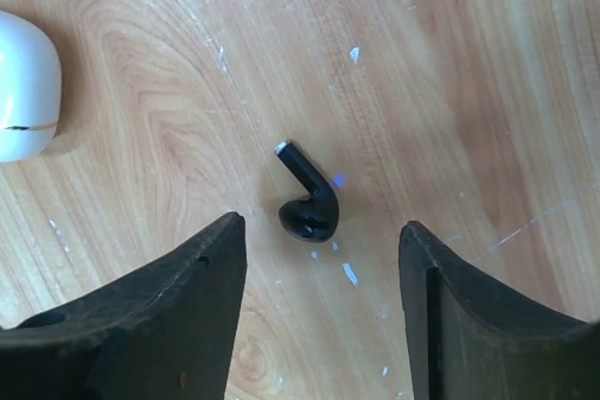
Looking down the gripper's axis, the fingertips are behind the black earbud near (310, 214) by 0.7 cm.
